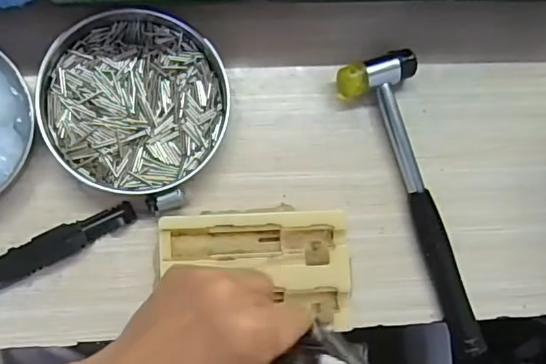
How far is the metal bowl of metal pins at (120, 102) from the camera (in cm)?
37.8
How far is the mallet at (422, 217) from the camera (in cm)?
39.0
